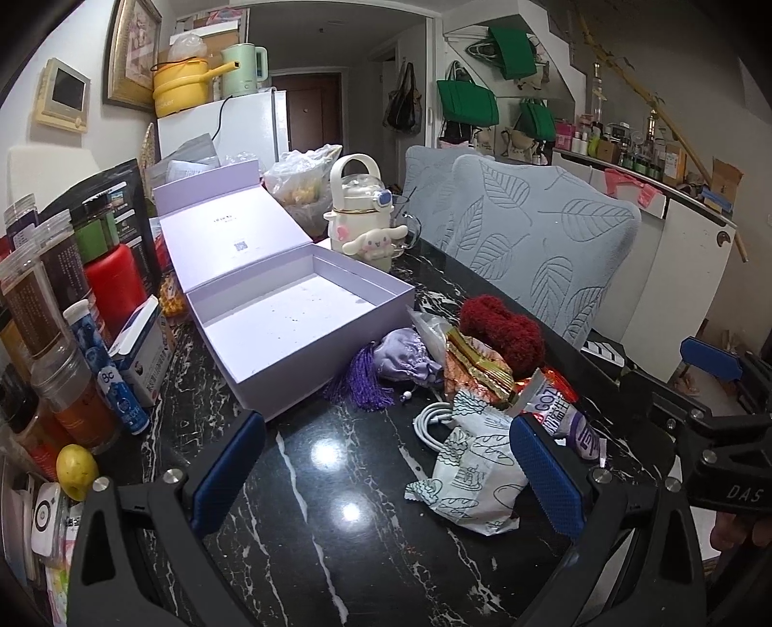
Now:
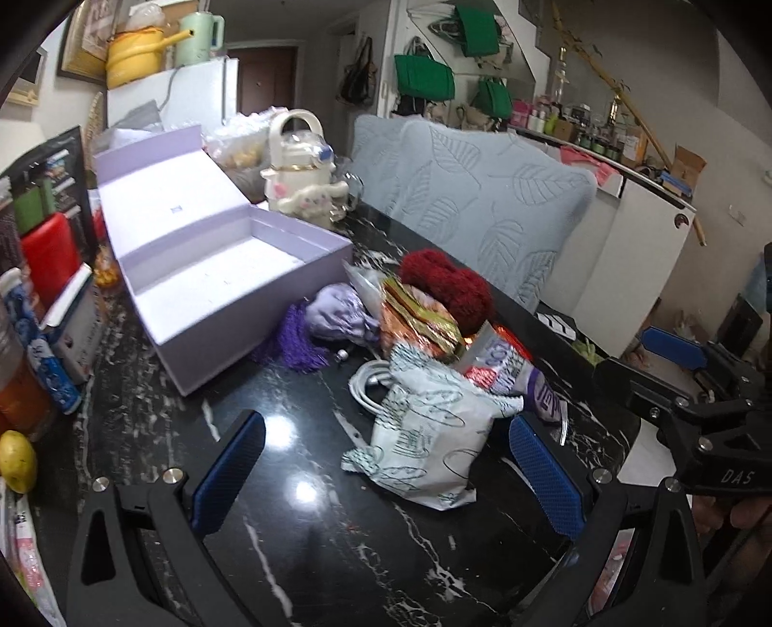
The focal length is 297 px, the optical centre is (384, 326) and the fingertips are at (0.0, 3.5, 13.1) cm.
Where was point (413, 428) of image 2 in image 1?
[470, 465]
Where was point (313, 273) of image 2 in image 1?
[380, 317]
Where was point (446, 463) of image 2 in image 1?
[495, 495]
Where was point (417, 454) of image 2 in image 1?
[472, 487]
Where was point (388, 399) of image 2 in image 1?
[449, 439]
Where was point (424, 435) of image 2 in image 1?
[479, 472]
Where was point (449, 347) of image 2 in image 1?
[504, 394]
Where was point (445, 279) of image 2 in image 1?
[501, 325]
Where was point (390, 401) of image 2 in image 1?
[450, 441]
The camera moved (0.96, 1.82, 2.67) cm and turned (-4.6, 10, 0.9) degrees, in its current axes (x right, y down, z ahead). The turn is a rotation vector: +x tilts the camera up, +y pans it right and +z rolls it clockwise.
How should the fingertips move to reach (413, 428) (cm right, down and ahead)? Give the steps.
In image 1: (470, 465)
Lens distortion: too large to triangulate
Estimated depth ≈ 16.0 cm
Right of the camera ≈ 1.6 cm
Down from the camera ≈ 5.7 cm
Offset = (right, down, depth) − fingertips = (1.6, 5.7, 16.0) − (0.0, 3.5, 13.1) = (1.6, 2.2, 2.9) cm
Between the fingers? no
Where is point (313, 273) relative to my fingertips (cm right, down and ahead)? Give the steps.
In image 1: (380, 317)
Lens distortion: too large to triangulate
Estimated depth ≈ 28.1 cm
Right of the camera ≈ -6.9 cm
Down from the camera ≈ -5.2 cm
Offset = (right, down, depth) − fingertips = (-6.9, -5.2, 28.1) − (0.0, 3.5, 13.1) = (-6.9, -8.7, 15.0) cm
Between the fingers? no
